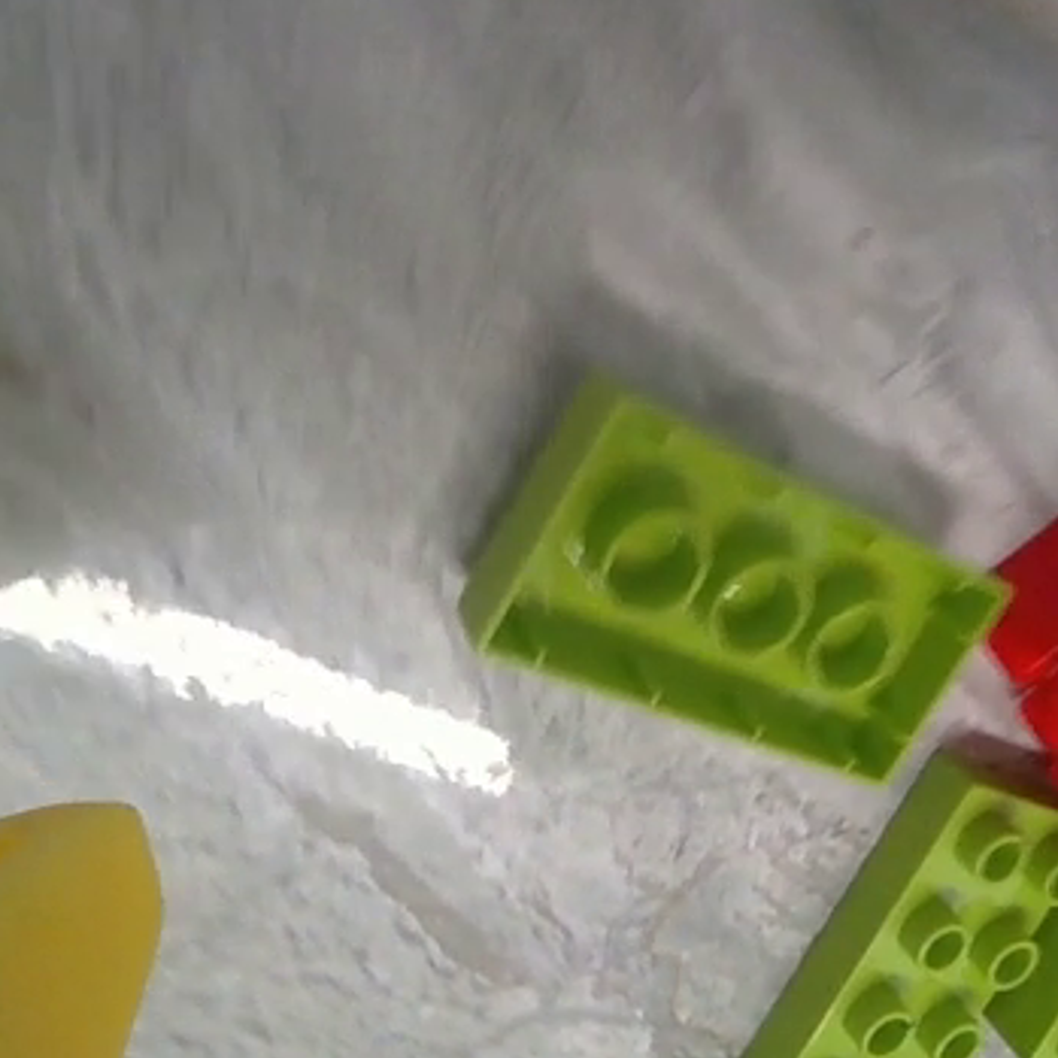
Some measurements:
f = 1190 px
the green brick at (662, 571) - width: 0.031 meters.
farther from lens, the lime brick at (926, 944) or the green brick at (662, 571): The lime brick.
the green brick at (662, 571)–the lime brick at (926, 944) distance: 0.078 meters.
